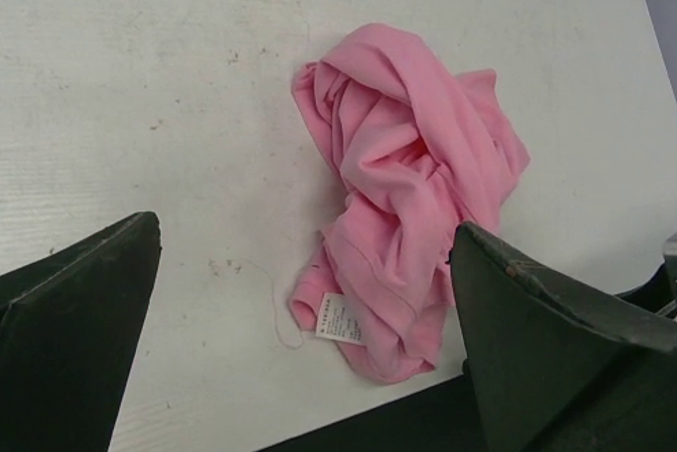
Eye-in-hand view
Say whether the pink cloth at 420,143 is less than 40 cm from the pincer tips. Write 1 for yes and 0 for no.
1
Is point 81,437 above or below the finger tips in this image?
below
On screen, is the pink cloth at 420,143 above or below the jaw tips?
above
